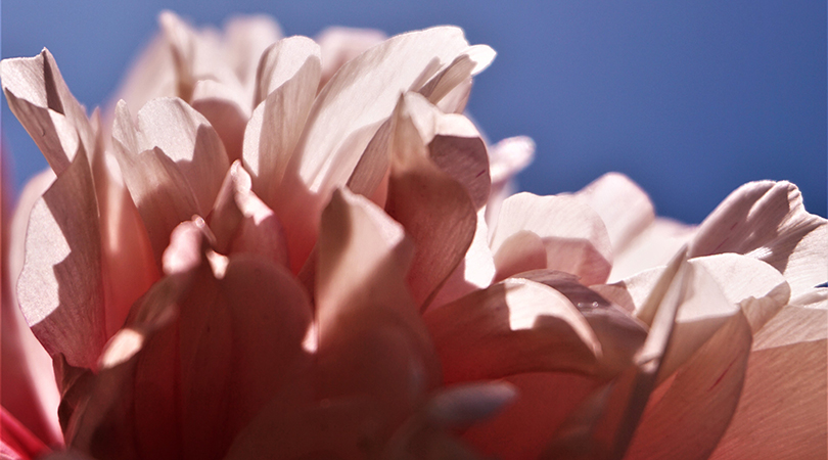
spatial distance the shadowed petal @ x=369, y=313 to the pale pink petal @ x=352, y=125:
2.6 centimeters
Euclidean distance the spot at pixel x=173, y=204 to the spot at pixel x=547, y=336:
4.2 centimeters
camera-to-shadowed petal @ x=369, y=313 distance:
8.6 centimeters
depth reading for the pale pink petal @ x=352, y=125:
10.3 centimeters
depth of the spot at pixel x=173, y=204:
9.7 centimeters
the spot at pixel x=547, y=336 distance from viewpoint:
8.9 centimeters
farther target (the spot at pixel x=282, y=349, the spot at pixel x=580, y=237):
the spot at pixel x=580, y=237
